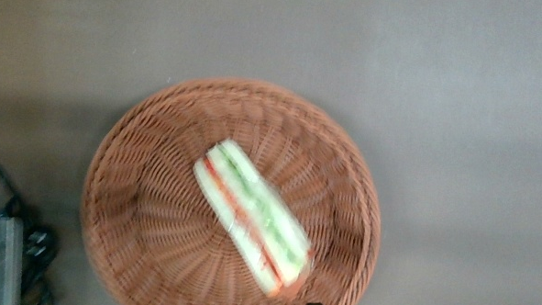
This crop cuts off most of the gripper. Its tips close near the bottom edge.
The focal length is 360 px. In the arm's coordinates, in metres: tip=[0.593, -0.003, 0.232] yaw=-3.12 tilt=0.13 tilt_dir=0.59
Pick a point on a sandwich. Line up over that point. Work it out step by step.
Sandwich: pixel (252, 218)
Where the gripper would land: (256, 216)
Offset right in the image ≈ -0.003 m
Offset up in the image ≈ -0.002 m
Image right, in the arm's axes = (cos(yaw), sin(yaw)) = (cos(-3.12), sin(-3.12)) = (-1.000, -0.022)
Image up, in the arm's axes = (-sin(yaw), cos(yaw)) = (0.022, -1.000)
Move = offset right · image right + offset up · image up = -0.003 · (-1.000, -0.022) + (-0.002) · (0.022, -1.000) = (0.003, 0.002) m
New position = tip + move = (0.593, -0.003) + (0.003, 0.002) = (0.596, -0.001) m
Distance to move = √(0.003² + 0.002²) = 0.004 m
Already lined up (within 0.02 m)? 0.004 < 0.02, so yes
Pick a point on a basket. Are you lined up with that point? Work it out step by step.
Basket: pixel (143, 242)
Where the gripper would land: (256, 216)
Offset right in the image ≈ -0.136 m
Offset up in the image ≈ -0.059 m
Image right, in the arm's axes = (cos(yaw), sin(yaw)) = (cos(-3.12), sin(-3.12)) = (-1.000, -0.022)
Image up, in the arm's axes = (-sin(yaw), cos(yaw)) = (0.022, -1.000)
Move = offset right · image right + offset up · image up = -0.136 · (-1.000, -0.022) + (-0.059) · (0.022, -1.000) = (0.135, 0.062) m
New position = tip + move = (0.593, -0.003) + (0.135, 0.062) = (0.728, 0.059) m
Distance to move = √(0.135² + 0.062²) = 0.149 m
Lined up (within 0.02 m)? 0.149 ≥ 0.02, so no
